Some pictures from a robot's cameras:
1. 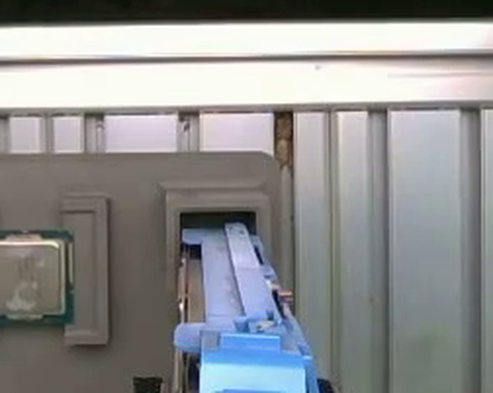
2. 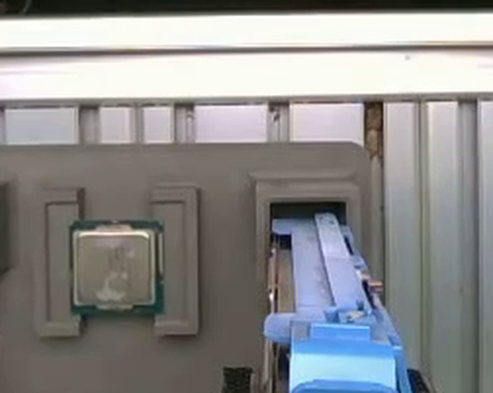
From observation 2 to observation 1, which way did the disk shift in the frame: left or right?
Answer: left
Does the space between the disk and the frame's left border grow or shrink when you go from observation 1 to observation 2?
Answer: grow
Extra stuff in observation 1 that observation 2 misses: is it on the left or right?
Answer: right
